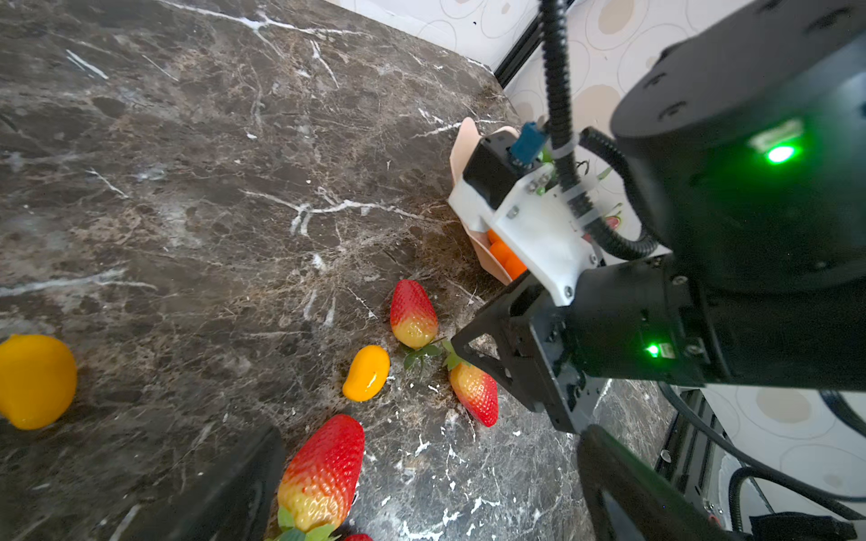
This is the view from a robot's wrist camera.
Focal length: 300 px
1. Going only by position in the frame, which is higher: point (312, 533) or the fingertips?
The fingertips.
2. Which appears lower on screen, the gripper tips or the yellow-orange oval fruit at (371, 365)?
The gripper tips.
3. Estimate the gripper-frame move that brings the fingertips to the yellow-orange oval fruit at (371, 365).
Left by 4.0 cm / down by 6.6 cm / forward by 10.3 cm.
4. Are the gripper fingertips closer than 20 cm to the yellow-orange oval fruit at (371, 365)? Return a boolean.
True
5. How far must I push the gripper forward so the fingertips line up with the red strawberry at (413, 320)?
13.6 cm.
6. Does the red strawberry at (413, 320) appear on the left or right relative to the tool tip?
Left.
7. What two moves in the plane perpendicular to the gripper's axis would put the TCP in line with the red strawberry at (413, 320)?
Left by 1.1 cm / down by 5.3 cm.
